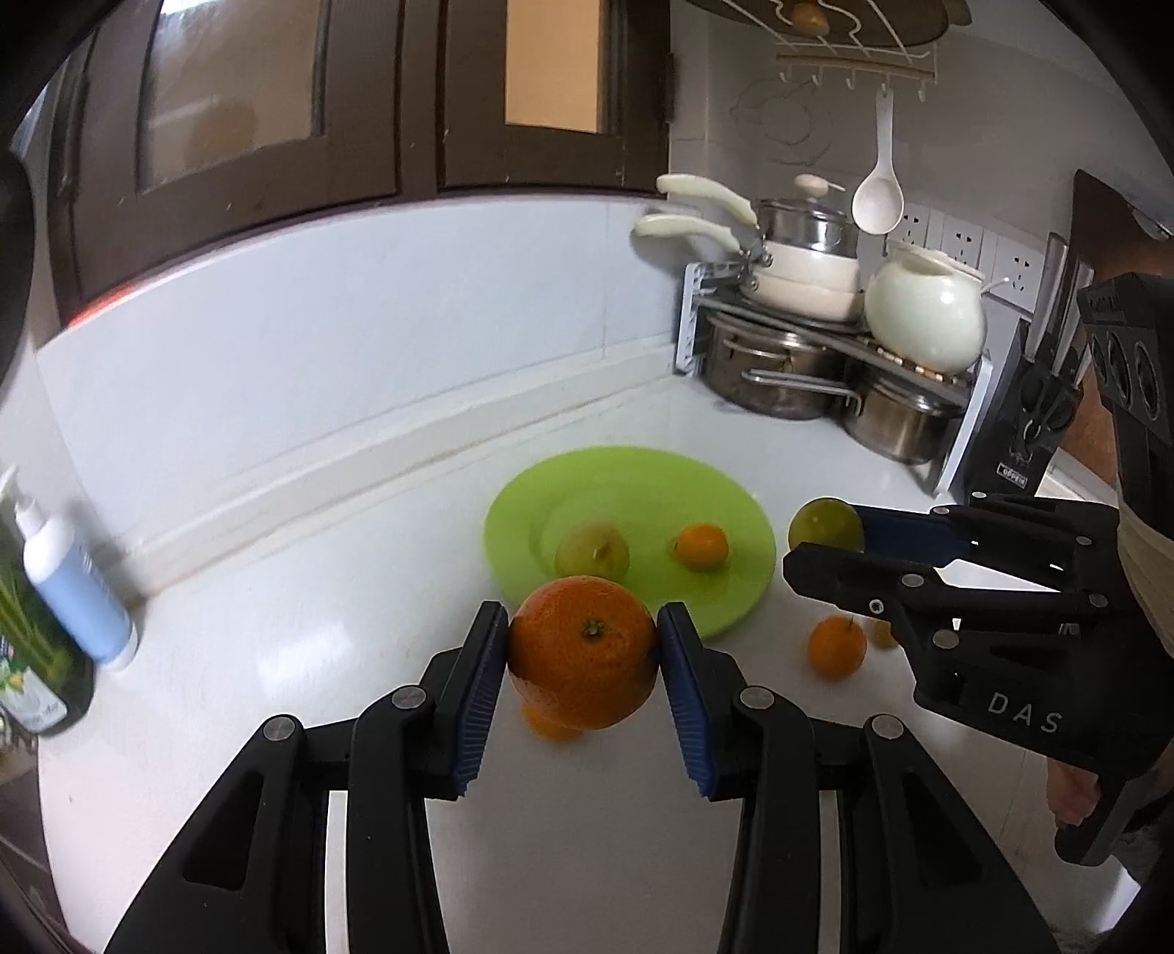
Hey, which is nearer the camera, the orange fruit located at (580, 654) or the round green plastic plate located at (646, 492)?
The orange fruit.

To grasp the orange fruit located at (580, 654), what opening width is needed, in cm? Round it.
About 4 cm, judging by the image.

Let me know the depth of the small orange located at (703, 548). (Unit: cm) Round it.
30 cm, roughly.

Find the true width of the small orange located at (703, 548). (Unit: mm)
Roughly 40 mm.

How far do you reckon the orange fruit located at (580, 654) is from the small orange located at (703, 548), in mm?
That's roughly 220 mm.

